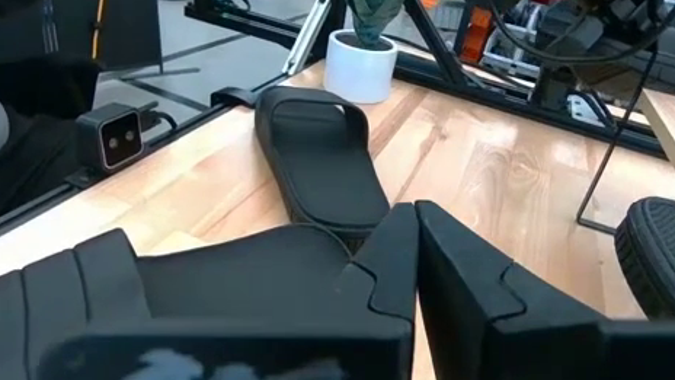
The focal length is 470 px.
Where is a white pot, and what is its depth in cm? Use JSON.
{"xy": [360, 67], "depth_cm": 60.8}
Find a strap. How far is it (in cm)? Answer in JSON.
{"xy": [26, 310], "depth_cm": 21.7}
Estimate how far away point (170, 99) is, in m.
2.12
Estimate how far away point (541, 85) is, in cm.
69.2
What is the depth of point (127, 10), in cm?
218.9
